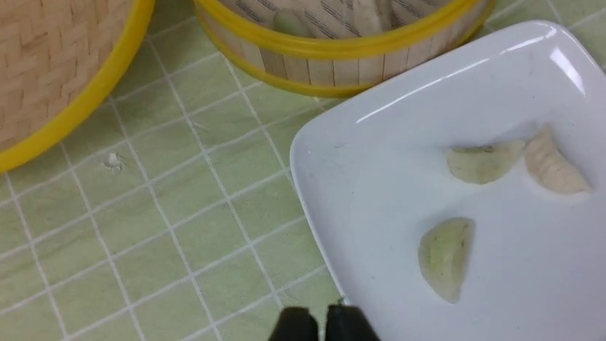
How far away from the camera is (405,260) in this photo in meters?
0.454

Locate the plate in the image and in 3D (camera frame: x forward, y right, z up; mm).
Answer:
(573, 307), at (435, 178, -91)

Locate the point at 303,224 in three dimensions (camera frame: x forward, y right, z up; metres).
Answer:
(0.471, 0.000, -0.039)

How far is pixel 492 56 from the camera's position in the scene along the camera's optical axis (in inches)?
19.43

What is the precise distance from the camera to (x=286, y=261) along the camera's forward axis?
0.464 metres

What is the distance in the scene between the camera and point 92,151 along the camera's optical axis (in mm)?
509

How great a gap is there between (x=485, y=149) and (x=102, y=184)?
0.282 m

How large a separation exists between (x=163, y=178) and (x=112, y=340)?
0.121m

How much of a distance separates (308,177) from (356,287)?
84 mm

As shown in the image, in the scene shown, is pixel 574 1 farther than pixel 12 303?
Yes

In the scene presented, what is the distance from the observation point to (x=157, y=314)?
1.509ft

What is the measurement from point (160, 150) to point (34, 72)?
0.111 meters

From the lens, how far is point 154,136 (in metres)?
0.508

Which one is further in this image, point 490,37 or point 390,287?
point 490,37

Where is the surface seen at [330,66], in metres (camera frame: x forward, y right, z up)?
(0.464, 0.019, 0.073)

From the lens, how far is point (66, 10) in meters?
0.518

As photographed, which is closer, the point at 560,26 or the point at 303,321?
the point at 303,321

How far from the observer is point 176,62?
0.530 meters
